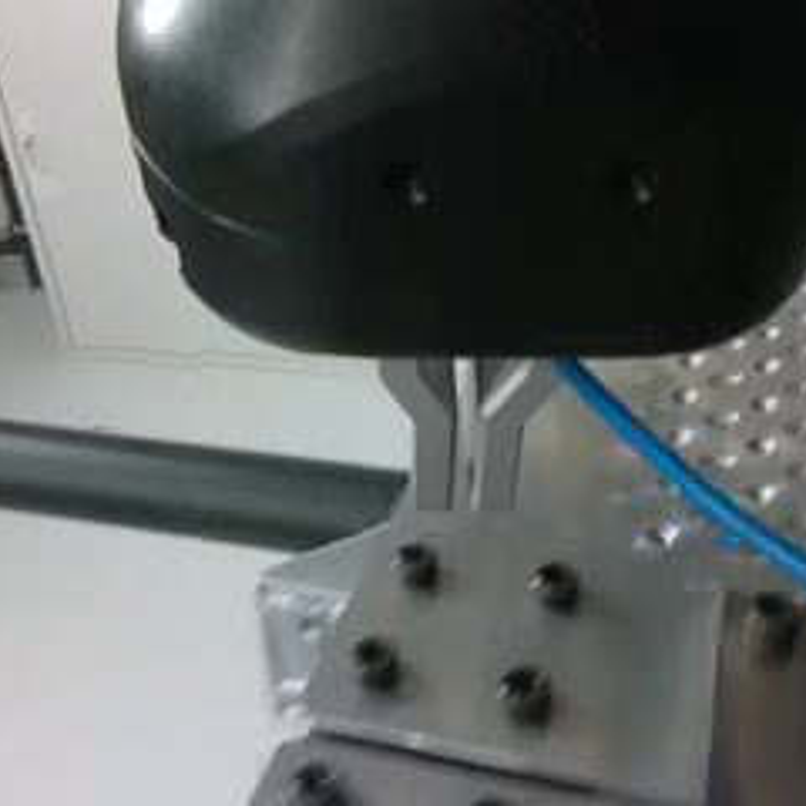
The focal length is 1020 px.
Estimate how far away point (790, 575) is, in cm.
21.7
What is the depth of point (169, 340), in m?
1.686
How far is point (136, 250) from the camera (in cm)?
160.9
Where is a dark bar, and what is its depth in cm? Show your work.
Position in the image: (250, 498)
Endpoints: (25, 510), (36, 427)
Span in pixels = sqrt((36 - 25)^2 + (510 - 427)^2) = 84 px
Actual span ≈ 2.7 cm
Depth = focal length * actual span / span in pixels = 1020 * 2.7 / 84 = 32.8 cm
